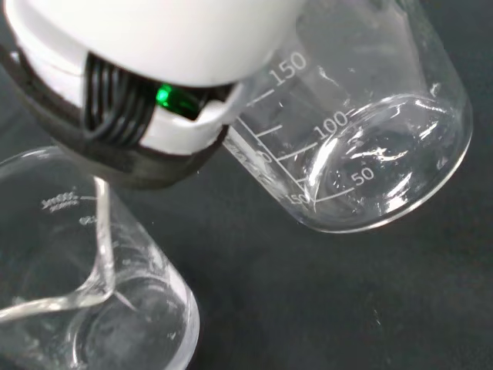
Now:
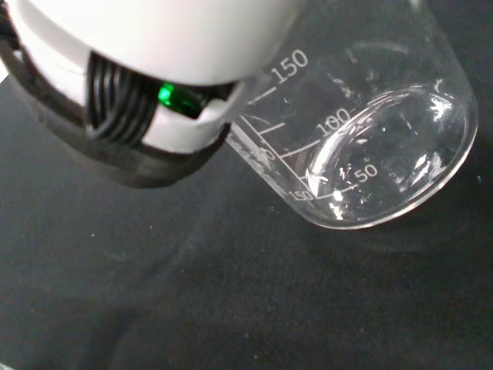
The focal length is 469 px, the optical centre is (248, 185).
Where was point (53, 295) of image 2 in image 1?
[170, 212]
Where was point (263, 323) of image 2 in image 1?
[375, 271]
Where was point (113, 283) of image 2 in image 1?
[233, 215]
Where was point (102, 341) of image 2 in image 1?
[232, 257]
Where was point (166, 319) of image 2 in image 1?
[290, 252]
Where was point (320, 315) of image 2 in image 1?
[419, 274]
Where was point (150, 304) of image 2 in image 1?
[273, 238]
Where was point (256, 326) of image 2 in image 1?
[369, 272]
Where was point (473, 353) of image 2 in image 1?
out of view
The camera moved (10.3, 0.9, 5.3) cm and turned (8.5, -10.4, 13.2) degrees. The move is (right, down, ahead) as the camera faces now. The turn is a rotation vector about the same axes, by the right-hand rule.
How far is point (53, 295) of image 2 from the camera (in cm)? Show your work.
Match in image 1: (170, 212)
Lens distortion: small
Without the rotation = (170, 212) rotated by (-8.5, 10.4, -13.2) degrees = (271, 289)
Disparity in x = 271 - 53 = 218 px
Pixels from centre = 271 - 248 = 23 px
Depth = (focal length × move right - pixels from centre × move ahead) / disparity = (469 × 10.3 - 23 × 5.3) / 218 = (4830.7 - 121.9) / 218 = 4708.8 / 218 = 21.6 cm
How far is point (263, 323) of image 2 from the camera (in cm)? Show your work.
Match in image 1: (375, 271)
Lens distortion: small
Without the rotation = (375, 271) rotated by (-8.5, 10.4, -13.2) degrees = (506, 309)
Disparity in x = 506 - 263 = 243 px
Pixels from centre = 506 - 248 = 258 px
Depth = (focal length × move right - pixels from centre × move ahead) / disparity = (469 × 10.3 - 258 × 5.3) / 243 = (4830.7 - 1367.4) / 243 = 3463.3 / 243 = 14.3 cm
